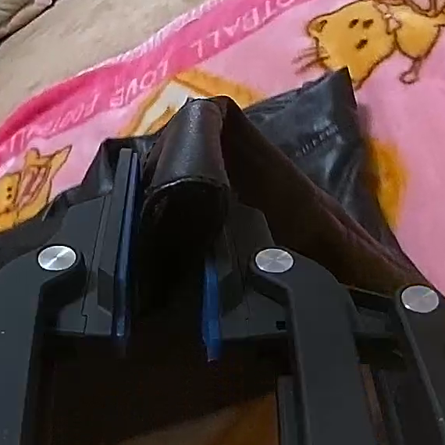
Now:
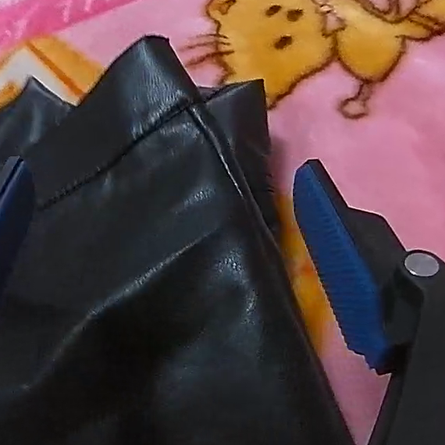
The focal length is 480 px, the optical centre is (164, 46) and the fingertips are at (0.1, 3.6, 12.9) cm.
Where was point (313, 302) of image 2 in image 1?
[390, 199]
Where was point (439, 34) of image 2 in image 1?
out of view
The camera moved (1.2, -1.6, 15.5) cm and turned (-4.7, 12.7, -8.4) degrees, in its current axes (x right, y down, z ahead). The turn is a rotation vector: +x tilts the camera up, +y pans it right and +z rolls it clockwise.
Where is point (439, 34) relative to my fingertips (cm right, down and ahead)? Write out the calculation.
Same point in image 1: out of view, so can't triangulate
Estimated depth ≈ 25.8 cm
Right of the camera ≈ 16.8 cm
Down from the camera ≈ -0.7 cm
Offset = (right, down, depth) − fingertips = (16.8, -0.7, 25.8) − (0.1, 3.6, 12.9) = (16.7, -4.3, 12.9) cm
Would the fingertips close on that exact spot? no
